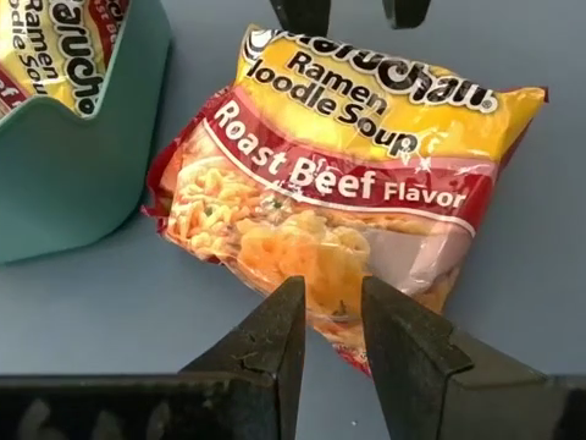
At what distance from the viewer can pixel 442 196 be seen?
11.5 cm

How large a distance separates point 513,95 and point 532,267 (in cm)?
5.7

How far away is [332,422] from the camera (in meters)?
0.128

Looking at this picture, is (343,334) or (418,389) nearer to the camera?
(418,389)

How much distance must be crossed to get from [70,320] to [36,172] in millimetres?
74

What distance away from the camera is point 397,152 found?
12.3cm

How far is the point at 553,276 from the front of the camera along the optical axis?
129 mm

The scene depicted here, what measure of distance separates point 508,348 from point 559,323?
18 millimetres

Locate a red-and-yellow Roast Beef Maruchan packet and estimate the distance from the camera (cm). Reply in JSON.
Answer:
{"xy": [331, 172], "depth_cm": 12.3}

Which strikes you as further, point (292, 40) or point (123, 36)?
point (123, 36)

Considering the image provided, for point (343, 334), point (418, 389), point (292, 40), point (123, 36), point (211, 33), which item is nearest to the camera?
point (418, 389)

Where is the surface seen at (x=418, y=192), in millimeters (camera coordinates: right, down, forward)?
(37, -8, 117)

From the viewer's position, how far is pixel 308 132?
0.422ft

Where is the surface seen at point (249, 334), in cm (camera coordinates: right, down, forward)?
(-0.8, 2.1, 7.1)

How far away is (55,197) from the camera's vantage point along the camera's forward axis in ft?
0.526

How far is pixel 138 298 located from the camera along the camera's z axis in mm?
177

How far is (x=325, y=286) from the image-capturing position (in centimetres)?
11.3

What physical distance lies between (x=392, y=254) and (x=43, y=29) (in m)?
0.185
